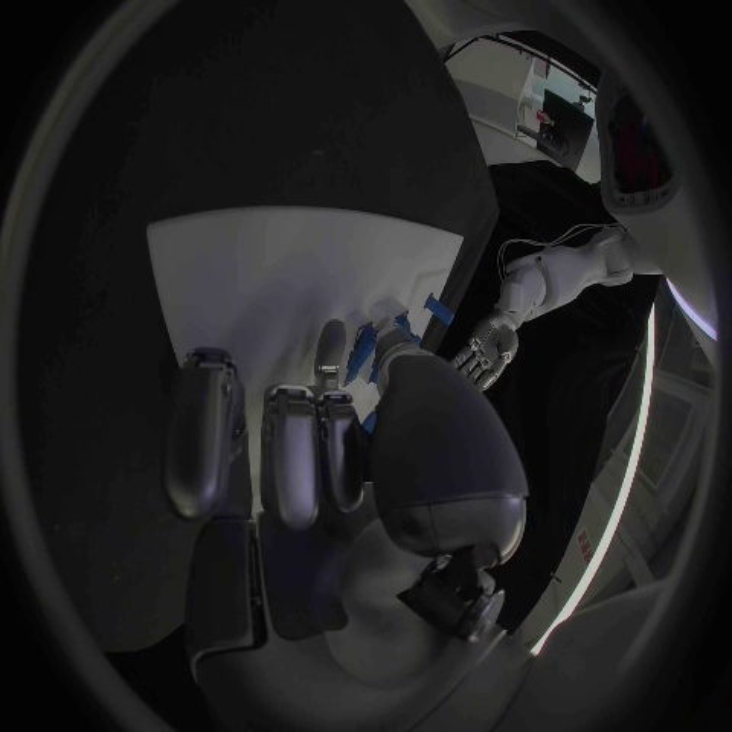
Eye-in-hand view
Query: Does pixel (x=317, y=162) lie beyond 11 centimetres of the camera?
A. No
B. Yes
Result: A
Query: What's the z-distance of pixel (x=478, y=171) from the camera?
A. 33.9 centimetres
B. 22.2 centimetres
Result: B
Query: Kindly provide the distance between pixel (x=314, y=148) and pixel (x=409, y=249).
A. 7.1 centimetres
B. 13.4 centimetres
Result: B
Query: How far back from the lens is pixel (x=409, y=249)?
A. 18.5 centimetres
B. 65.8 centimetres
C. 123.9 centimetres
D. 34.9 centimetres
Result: A
